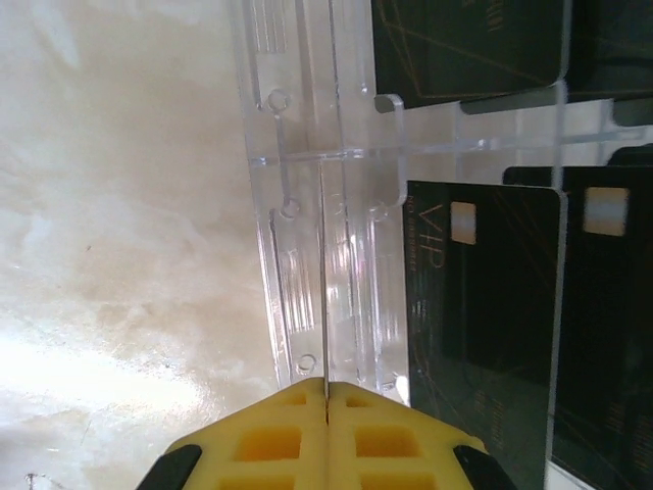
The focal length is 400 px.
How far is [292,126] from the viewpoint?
0.138 m

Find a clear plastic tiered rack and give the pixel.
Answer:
[306,204]

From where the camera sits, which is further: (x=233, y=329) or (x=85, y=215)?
(x=233, y=329)

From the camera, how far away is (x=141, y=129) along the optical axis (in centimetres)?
12.5

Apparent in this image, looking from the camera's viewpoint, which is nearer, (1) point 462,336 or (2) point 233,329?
(1) point 462,336

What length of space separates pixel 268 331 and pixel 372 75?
0.101 m

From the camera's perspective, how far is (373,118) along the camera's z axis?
142 mm

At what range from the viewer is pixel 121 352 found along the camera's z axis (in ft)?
0.453

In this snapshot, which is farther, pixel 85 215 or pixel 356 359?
pixel 356 359

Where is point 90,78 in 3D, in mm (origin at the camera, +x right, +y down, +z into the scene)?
(-70, -51, 118)

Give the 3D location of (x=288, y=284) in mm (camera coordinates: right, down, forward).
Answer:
(-14, 13, 150)

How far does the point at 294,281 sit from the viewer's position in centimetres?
15.0

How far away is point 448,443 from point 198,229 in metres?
0.104

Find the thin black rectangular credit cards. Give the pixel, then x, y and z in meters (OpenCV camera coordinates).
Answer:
(485, 306), at (0.042, 0.015, 0.106)

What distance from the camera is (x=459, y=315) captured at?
11.4cm

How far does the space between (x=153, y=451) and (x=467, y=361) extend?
0.119 m

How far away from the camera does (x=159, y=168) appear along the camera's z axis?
5.08 inches

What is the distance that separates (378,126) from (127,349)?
0.385 feet

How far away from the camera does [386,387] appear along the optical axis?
16.8cm
